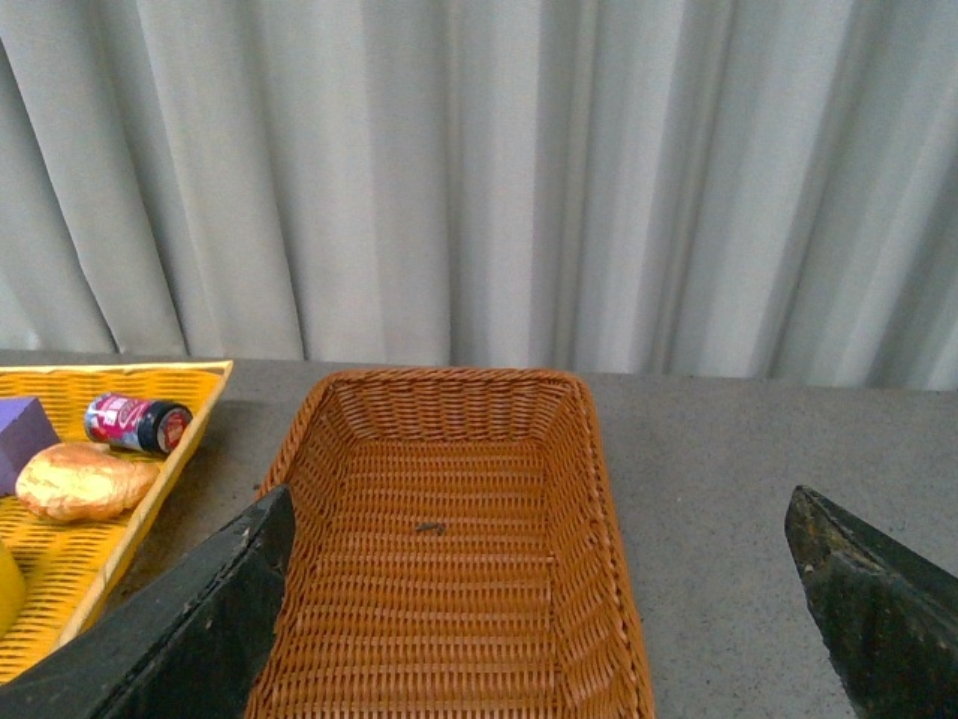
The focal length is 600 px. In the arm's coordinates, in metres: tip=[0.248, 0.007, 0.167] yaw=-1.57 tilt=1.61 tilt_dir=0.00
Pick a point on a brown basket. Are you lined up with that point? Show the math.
Brown basket: at (457, 580)
Spot straight below the gripper: below the image
Gap right in the image: about -0.030 m
Gap up in the image: about 0.219 m
Image right, in the arm's axes = (cos(yaw), sin(yaw)) = (cos(-1.57), sin(-1.57)) = (0.001, -1.000)
Image up, in the arm's axes = (-sin(yaw), cos(yaw)) = (1.000, 0.001)
Move = gap right * image right + gap up * image up = -0.030 * (0.001, -1.000) + 0.219 * (1.000, 0.001) = (0.219, 0.030) m
Goal = tip + move = (0.248, 0.007) + (0.219, 0.030) = (0.467, 0.037) m
Length of the move = sqrt(0.219^2 + 0.030^2) = 0.221 m
Lined up (within 0.02 m)? 0.221 >= 0.02, so no
